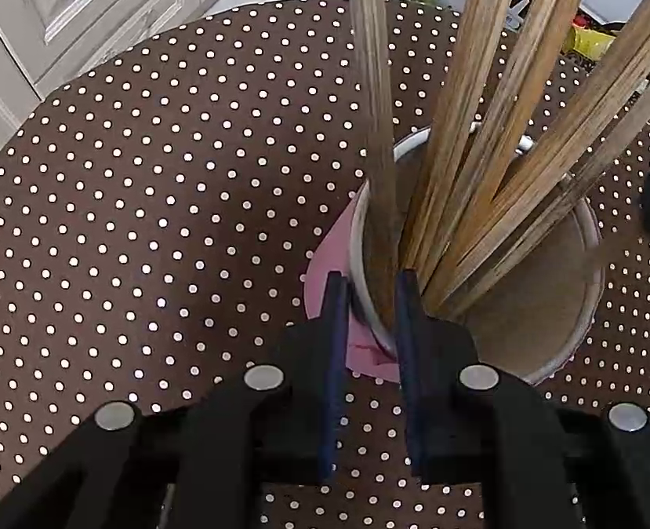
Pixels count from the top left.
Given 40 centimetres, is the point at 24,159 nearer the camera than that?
Yes.
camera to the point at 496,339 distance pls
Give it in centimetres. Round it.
Around 14 centimetres.
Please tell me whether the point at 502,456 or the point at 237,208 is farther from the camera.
The point at 237,208.
